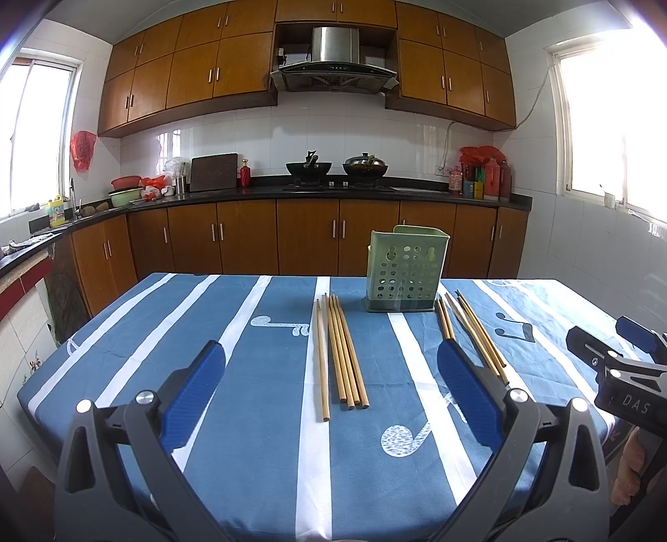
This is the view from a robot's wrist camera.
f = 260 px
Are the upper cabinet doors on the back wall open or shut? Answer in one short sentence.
The upper cabinet doors are shut.
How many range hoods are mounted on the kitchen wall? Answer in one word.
One
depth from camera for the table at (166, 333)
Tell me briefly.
From the viewpoint of this photo, the table at (166, 333) is 346 millimeters away.
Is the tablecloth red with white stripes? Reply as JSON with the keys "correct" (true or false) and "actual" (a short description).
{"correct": false, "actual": "The tablecloth is blue with white stripes."}
